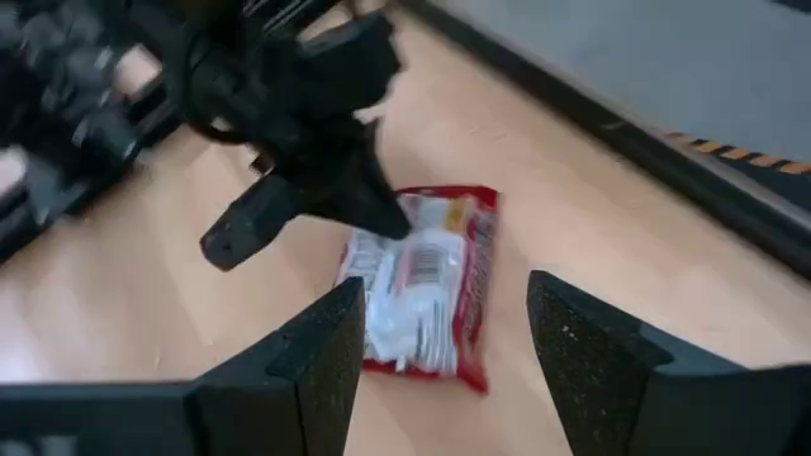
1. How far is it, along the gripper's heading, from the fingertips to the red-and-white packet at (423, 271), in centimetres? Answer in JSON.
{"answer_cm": 14.7}
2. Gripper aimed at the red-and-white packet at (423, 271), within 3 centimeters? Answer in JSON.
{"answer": false}
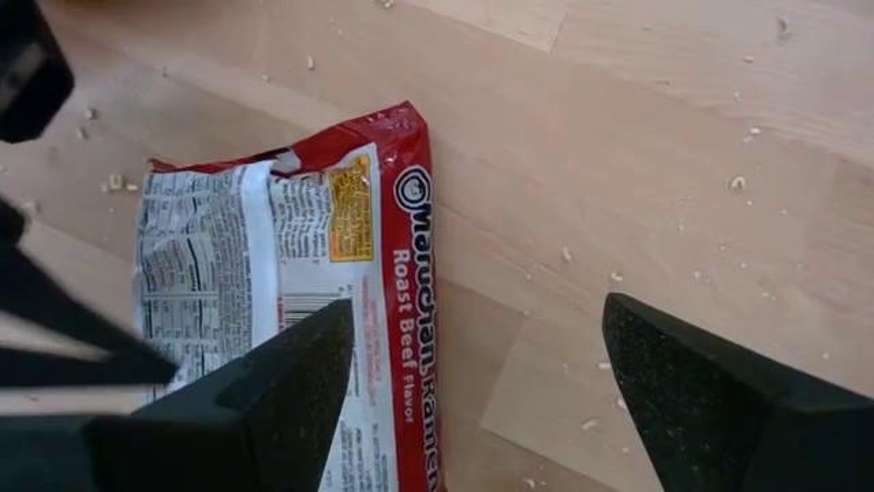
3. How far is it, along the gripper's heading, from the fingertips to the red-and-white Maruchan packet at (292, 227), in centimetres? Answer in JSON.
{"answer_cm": 5.6}
